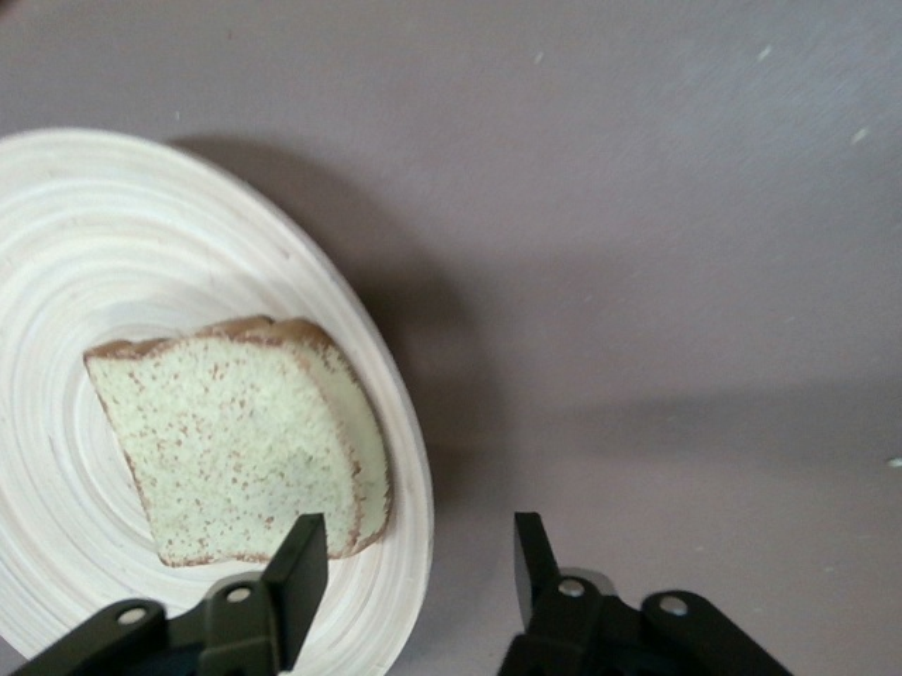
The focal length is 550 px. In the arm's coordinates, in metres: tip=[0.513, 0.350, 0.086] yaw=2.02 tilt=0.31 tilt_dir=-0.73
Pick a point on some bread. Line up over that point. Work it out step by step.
Bread: at (233, 437)
Where the gripper would land: (480, 433)
Gap right in the picture ≈ -0.090 m
Gap up in the picture ≈ 0.010 m
Picture right, in the arm's axes = (cos(yaw), sin(yaw)) = (cos(2.02), sin(2.02)) = (-0.434, 0.901)
Picture up, in the arm's axes = (-sin(yaw), cos(yaw)) = (-0.901, -0.434)
Move = gap right × picture right + gap up × picture up = -0.090 × (-0.434, 0.901) + 0.010 × (-0.901, -0.434) = (0.030, -0.085) m
New position = tip + move = (0.513, 0.350) + (0.030, -0.085) = (0.543, 0.265) m
Length of the move = √(0.030² + (-0.085)²) = 0.090 m
Lined up already (within 0.02 m)? 0.090 ≥ 0.02, so no
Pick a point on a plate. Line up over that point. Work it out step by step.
Plate: at (85, 282)
Where the gripper would land: (480, 433)
Gap right in the picture ≈ -0.183 m
Gap up in the picture ≈ 0.066 m
Picture right, in the arm's axes = (cos(yaw), sin(yaw)) = (cos(2.02), sin(2.02)) = (-0.434, 0.901)
Picture up, in the arm's axes = (-sin(yaw), cos(yaw)) = (-0.901, -0.434)
Move = gap right × picture right + gap up × picture up = -0.183 × (-0.434, 0.901) + 0.066 × (-0.901, -0.434) = (0.020, -0.194) m
New position = tip + move = (0.513, 0.350) + (0.020, -0.194) = (0.533, 0.156) m
Length of the move = √(0.020² + (-0.194)²) = 0.195 m
Lined up already (within 0.02 m)? 0.195 ≥ 0.02, so no
